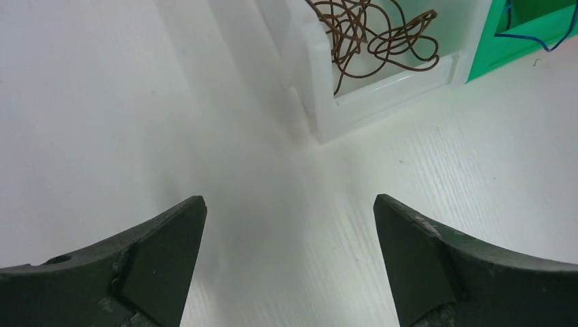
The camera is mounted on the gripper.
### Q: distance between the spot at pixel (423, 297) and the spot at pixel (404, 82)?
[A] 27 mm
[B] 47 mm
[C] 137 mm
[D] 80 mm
[C] 137 mm

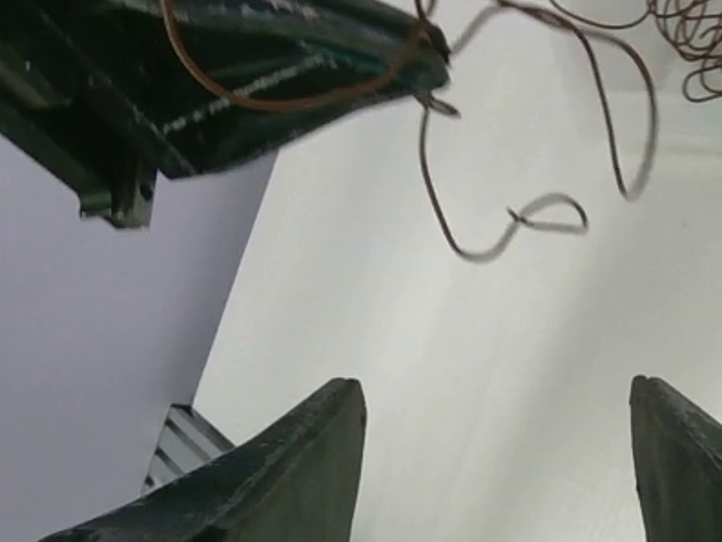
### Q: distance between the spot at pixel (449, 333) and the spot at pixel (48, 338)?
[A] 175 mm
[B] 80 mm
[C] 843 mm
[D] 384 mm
[D] 384 mm

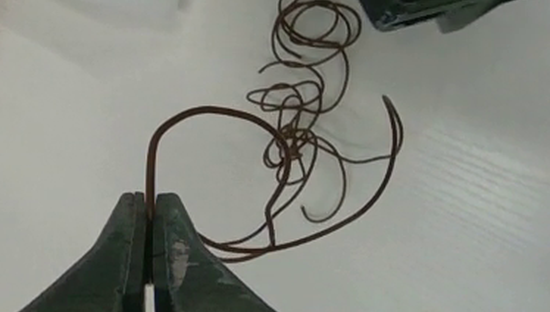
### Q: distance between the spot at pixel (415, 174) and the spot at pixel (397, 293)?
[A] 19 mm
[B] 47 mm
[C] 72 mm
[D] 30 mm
[C] 72 mm

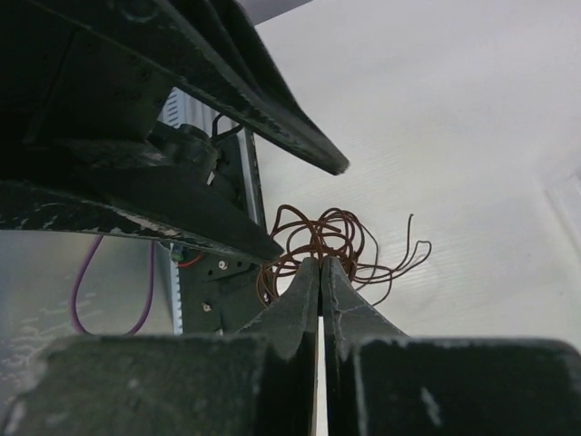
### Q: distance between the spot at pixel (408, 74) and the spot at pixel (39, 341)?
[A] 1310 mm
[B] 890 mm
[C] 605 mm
[C] 605 mm

